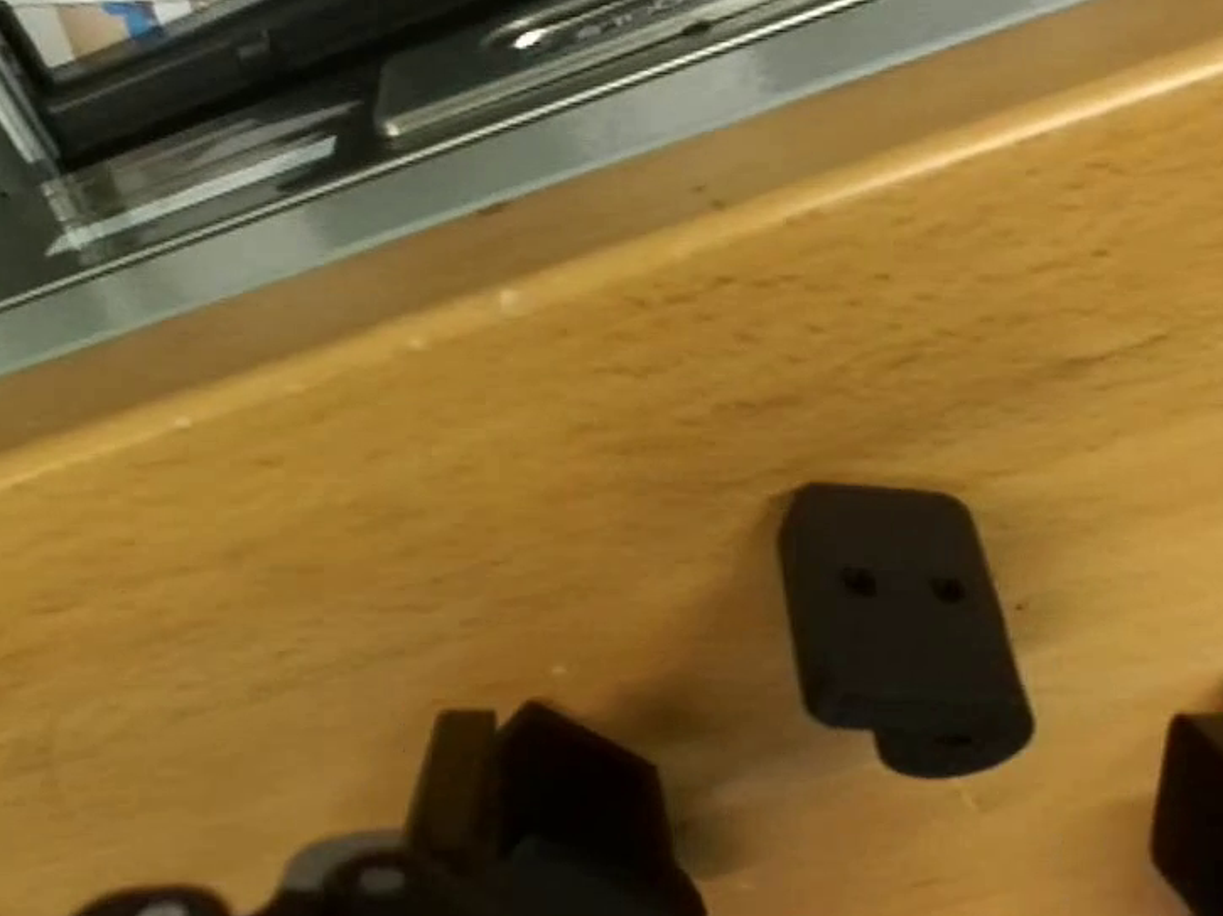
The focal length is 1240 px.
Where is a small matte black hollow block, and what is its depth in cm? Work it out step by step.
Pixel: (898, 625)
Endpoints: (854, 486), (937, 777)
Size in the image = sqrt((937 - 854)^2 + (777 - 486)^2) = 303 px
Real size ≈ 4.8 cm
Depth = focal length * real size / size in the image = 1240 * 4.8 / 303 = 19.6 cm
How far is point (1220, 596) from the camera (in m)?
0.221
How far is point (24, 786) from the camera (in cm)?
22.6
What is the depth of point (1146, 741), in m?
0.243
